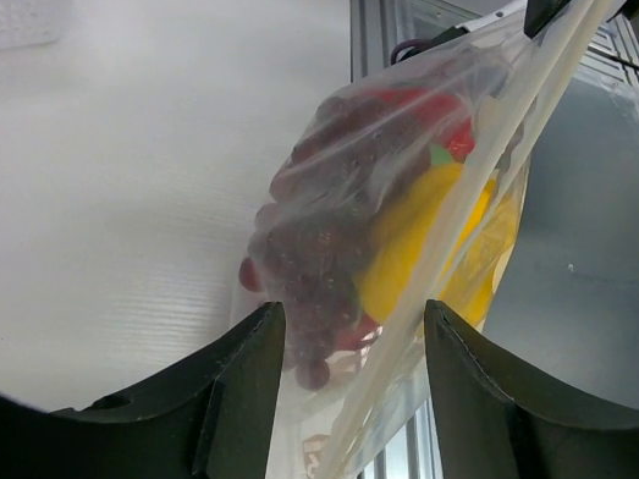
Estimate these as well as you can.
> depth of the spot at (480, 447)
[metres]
0.079 metres
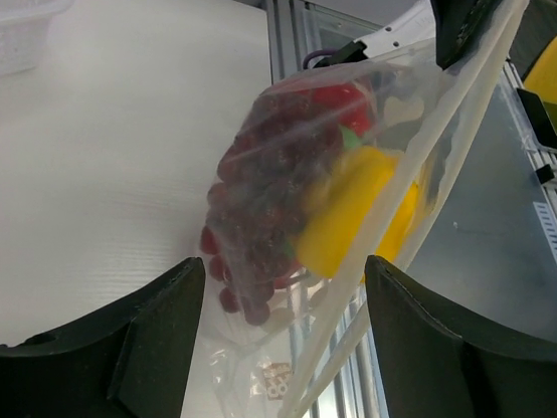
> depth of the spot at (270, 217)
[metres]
0.250 metres
